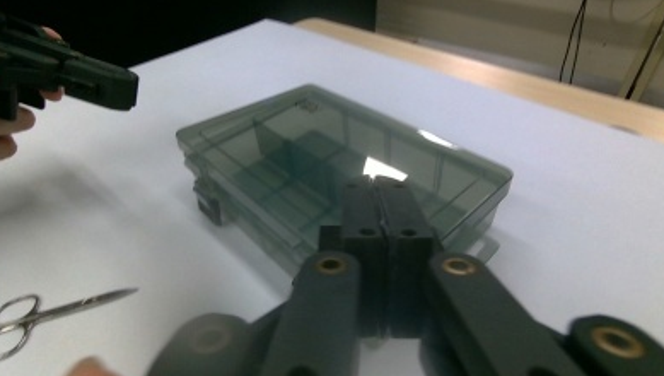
[request] Estimate depth: pixel <82, 351>. Roughly is fine. Say it as you would aloud.
[reply] twenty-one centimetres
[request] Not the pixel distance, the real one: how far is pixel <96, 277> from pixel <642, 115>? Roughly is fine. Say it as you would aloud.
[reply] fifty-two centimetres
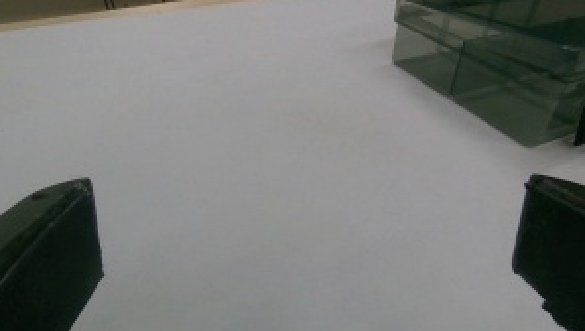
[request] Estimate depth: pixel <154, 233>. Roughly is fine. Say it as you would aloud.
[reply] nineteen centimetres
[request] Not the pixel distance, the real one: how far is pixel <363, 221> from pixel <89, 152>? Roughly is fine. Say it as you would aloud.
[reply] fifteen centimetres
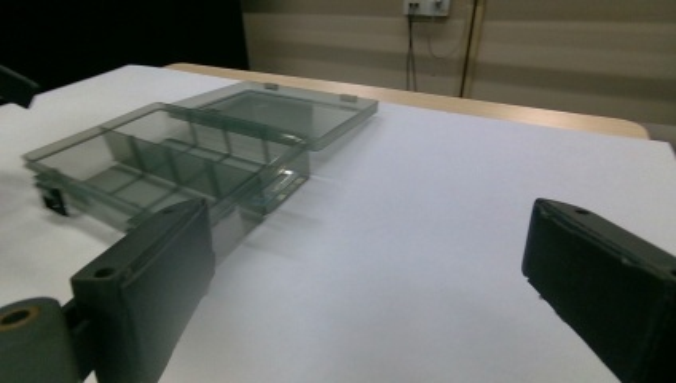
[request] Estimate depth: pixel <254, 93>. Roughly is fine. Say it as you would aloud.
[reply] forty-eight centimetres
[request] Not the pixel distance, the real one: how far is pixel <477, 286> from pixel <525, 98>? Roughly is fine. Say it as you would aloud.
[reply] one hundred forty-six centimetres
